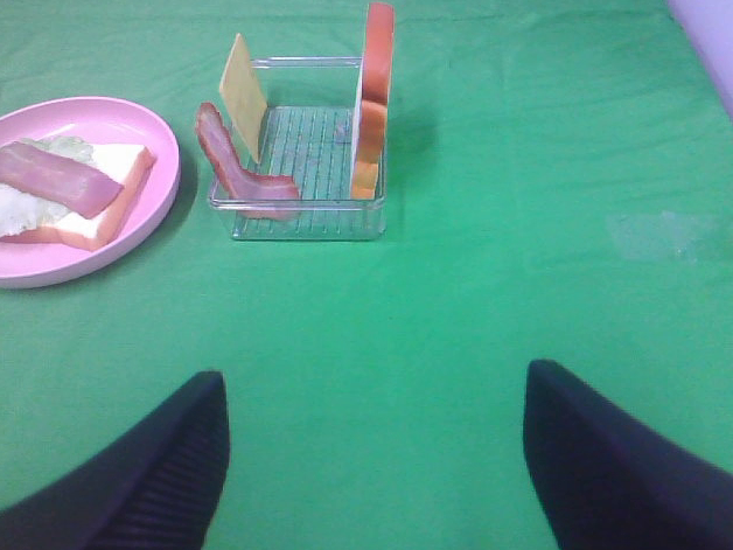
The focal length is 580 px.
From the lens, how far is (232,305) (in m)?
0.428

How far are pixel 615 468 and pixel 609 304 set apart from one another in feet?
1.194

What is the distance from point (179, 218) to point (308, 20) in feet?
1.021

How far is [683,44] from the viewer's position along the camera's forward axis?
60.9 cm

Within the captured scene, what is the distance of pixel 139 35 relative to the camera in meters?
0.643

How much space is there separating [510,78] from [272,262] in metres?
0.315

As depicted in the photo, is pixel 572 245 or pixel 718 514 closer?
pixel 718 514

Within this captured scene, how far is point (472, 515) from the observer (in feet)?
1.105

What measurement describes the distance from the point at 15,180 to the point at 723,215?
56.8 cm

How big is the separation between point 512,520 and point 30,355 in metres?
0.331

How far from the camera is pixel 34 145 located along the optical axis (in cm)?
50.7

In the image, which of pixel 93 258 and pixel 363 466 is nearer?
pixel 363 466

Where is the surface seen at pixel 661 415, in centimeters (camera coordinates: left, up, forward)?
(-18.3, -8.7, 36.8)

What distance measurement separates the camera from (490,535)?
1.083ft

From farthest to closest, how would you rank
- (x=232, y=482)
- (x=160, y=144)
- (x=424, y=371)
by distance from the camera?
(x=160, y=144)
(x=424, y=371)
(x=232, y=482)

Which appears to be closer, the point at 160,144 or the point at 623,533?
the point at 623,533

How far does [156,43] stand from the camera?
24.93 inches

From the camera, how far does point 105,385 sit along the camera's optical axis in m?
0.392

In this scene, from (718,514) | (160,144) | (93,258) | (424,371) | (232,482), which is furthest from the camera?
(160,144)

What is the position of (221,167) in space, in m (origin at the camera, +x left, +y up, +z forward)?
(0.112, 0.083, 0.448)

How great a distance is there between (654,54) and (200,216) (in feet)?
1.590

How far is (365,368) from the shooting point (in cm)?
39.4

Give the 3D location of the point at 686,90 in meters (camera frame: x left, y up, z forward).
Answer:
(-0.309, 0.178, 0.562)
